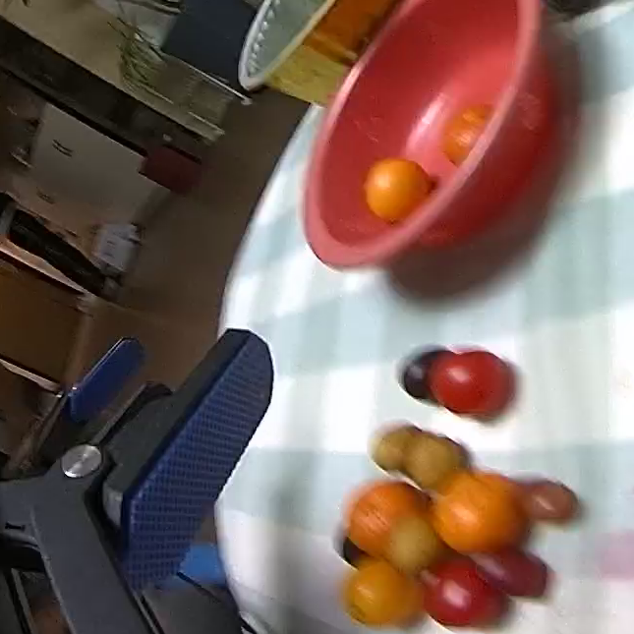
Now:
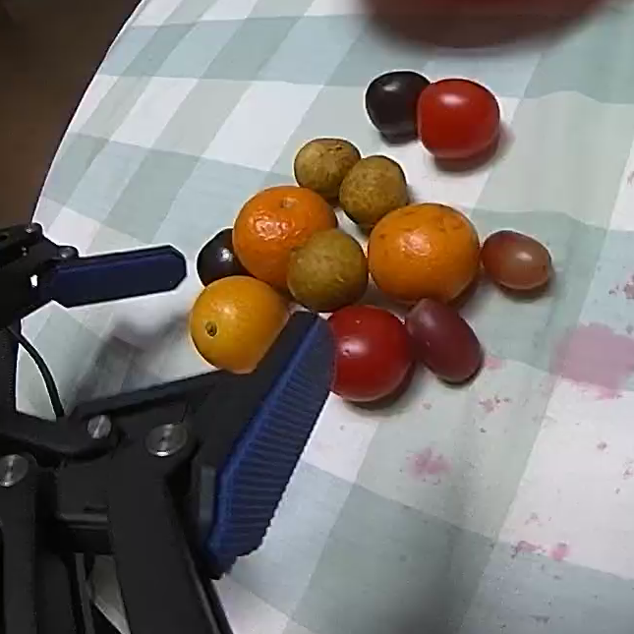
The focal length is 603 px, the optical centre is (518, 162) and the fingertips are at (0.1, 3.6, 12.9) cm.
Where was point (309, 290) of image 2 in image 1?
[405, 564]
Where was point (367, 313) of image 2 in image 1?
[454, 566]
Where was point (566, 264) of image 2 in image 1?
[586, 487]
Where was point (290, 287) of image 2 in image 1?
[394, 563]
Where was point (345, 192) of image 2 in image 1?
[411, 470]
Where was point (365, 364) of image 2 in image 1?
[467, 604]
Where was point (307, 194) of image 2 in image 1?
[384, 483]
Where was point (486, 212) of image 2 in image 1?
[520, 452]
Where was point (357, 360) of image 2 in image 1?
[461, 604]
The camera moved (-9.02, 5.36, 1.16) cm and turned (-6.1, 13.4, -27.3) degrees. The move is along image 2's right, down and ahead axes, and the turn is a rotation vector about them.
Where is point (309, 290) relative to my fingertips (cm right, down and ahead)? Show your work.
Match in image 1: (405, 564)
Lens distortion: too large to triangulate
Depth ≈ 18.0 cm
Right of the camera ≈ -6.6 cm
Down from the camera ≈ 4.1 cm
Offset = (right, down, depth) - fingertips = (-6.6, 4.1, 18.0) - (0.1, 3.6, 12.9) = (-6.7, 0.5, 5.1) cm
Would closing now pinch that exact spot? no
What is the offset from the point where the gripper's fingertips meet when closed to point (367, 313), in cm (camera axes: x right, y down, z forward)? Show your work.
Match in image 1: (454, 566)
Lens distortion: too large to triangulate
Depth ≈ 17.9 cm
Right of the camera ≈ -4.7 cm
Down from the camera ≈ 4.7 cm
Offset = (right, down, depth) - fingertips = (-4.7, 4.7, 17.9) - (0.1, 3.6, 12.9) = (-4.8, 1.1, 5.0) cm
Would closing now pinch that exact spot? no
